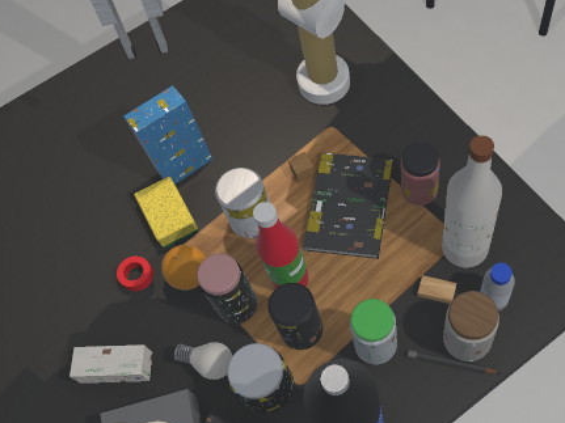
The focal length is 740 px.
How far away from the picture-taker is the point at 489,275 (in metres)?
1.044

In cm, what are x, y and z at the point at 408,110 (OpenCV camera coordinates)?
(22.2, -17.9, 130.1)

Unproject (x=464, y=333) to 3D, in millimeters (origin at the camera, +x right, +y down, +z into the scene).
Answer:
(248, 166, 980)

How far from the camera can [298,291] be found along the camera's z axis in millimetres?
1043

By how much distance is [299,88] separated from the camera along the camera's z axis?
4.393ft

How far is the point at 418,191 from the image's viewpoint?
116.3 centimetres

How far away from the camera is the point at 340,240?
1.189 meters

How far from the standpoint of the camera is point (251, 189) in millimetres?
1145

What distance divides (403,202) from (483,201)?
0.258 metres

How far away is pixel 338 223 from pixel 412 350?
0.242 m

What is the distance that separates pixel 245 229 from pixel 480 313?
15.98 inches

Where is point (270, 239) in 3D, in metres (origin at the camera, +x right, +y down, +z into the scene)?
(-0.016, 0.038, 1.021)

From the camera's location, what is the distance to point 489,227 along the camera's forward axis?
103.5cm

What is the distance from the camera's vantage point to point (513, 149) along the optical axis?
7.042ft

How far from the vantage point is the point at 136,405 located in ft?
3.544
